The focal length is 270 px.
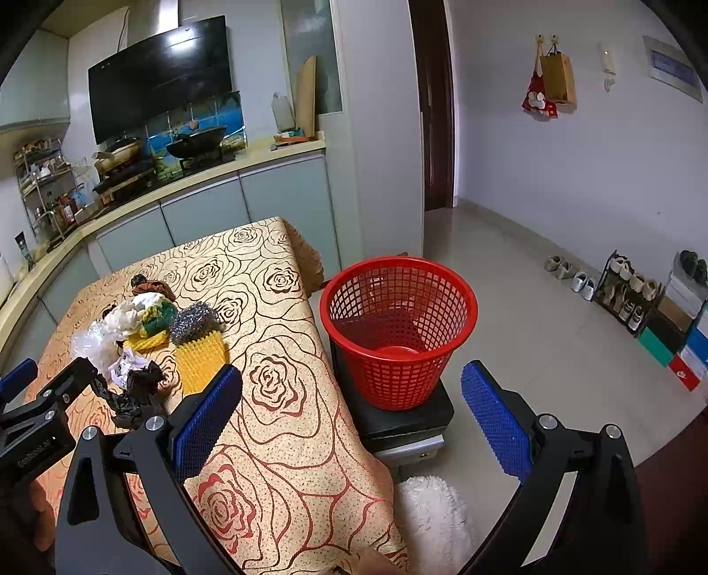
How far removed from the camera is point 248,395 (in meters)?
0.25

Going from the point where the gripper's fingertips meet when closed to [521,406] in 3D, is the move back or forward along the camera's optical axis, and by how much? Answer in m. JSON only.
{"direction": "back", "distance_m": 0.057}

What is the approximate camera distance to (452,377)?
3.218 ft

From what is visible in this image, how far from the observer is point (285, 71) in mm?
1187

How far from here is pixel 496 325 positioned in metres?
1.16

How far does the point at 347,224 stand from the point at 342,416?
1.01 meters

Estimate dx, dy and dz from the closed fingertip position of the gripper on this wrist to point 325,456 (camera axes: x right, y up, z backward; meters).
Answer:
(-0.023, -0.100, -0.065)

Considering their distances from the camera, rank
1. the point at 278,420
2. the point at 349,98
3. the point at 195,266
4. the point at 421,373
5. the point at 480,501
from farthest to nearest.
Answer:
the point at 349,98, the point at 480,501, the point at 195,266, the point at 421,373, the point at 278,420

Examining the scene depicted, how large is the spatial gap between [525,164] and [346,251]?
4.793 feet

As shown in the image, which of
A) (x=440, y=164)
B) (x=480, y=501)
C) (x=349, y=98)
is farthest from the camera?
(x=440, y=164)

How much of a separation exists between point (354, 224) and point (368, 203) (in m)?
0.12

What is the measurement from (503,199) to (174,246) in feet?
7.24

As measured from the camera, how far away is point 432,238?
185.6 centimetres

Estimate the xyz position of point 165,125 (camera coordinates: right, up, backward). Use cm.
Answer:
(-105.9, 94.2, -106.3)

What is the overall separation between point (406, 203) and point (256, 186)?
63.4cm

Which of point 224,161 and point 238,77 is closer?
point 224,161

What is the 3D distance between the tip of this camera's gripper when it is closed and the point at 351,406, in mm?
334

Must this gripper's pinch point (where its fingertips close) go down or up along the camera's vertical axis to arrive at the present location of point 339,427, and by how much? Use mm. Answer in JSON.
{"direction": "down", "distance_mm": 82}

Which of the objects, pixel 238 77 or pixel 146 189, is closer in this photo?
pixel 146 189

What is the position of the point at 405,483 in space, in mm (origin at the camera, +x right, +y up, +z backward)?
(69, -250, -284)

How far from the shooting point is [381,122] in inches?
33.28

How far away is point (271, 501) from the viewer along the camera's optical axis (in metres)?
0.16

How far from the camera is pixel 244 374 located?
266 millimetres

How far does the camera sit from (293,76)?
1161mm

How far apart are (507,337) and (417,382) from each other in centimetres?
99.2

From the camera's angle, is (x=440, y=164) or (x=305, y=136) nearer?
(x=305, y=136)

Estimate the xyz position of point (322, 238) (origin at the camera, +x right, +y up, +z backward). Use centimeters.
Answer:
(-14.2, 25.5, -131.7)
